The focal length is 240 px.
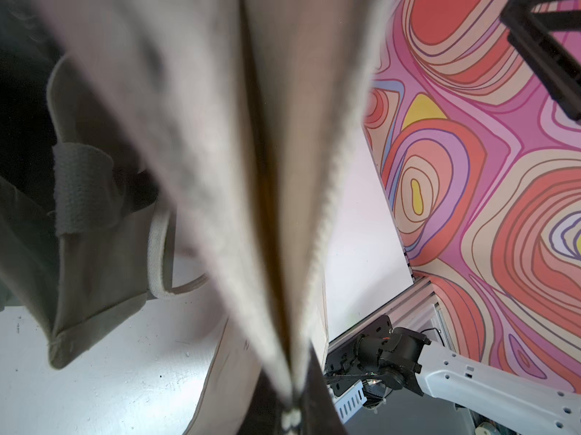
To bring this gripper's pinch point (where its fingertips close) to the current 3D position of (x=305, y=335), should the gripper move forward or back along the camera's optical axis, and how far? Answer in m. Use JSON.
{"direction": "back", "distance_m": 0.021}

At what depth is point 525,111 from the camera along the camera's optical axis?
0.471 meters

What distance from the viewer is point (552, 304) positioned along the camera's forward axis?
1.640 ft

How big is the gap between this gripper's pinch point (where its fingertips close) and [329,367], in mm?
448

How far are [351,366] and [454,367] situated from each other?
19.2 cm

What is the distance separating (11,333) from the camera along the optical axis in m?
0.285

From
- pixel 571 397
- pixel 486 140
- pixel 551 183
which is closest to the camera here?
pixel 571 397

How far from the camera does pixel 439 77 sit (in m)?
0.581

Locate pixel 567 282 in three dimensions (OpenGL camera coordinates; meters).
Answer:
(0.531, -0.116, -0.474)

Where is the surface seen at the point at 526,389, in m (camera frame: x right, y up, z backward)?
(0.289, -0.198, -0.304)

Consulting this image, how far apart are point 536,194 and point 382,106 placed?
41.2 cm

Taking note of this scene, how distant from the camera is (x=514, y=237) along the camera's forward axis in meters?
0.525

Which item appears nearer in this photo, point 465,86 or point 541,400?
point 541,400

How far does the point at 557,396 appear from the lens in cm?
28.8

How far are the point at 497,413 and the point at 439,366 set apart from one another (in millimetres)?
72

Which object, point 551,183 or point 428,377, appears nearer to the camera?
point 428,377

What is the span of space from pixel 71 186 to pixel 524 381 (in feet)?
1.604

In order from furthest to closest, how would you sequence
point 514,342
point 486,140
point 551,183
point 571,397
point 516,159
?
point 514,342 → point 486,140 → point 516,159 → point 551,183 → point 571,397

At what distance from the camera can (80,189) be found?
114mm

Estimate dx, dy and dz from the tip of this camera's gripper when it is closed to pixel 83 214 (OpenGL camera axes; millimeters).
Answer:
(-97, 51, -18)

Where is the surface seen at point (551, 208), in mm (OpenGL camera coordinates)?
(499, 16, -469)

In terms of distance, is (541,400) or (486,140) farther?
(486,140)

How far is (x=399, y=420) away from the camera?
1.763 ft

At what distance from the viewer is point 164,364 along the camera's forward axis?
0.352m

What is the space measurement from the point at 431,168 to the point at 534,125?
0.662 ft

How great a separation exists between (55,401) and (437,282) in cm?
80.2

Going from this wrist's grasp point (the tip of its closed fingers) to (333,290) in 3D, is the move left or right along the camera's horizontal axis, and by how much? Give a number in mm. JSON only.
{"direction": "right", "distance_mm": 93}
